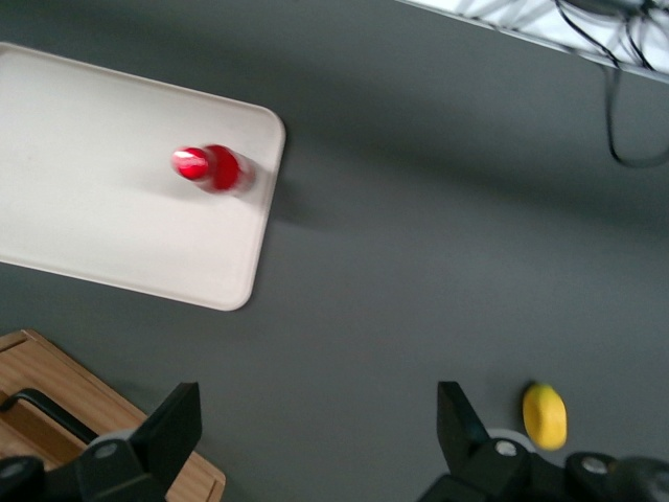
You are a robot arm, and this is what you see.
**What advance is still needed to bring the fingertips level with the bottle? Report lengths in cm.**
21.9 centimetres in the pointing direction.

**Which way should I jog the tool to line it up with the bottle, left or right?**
Hmm, left.

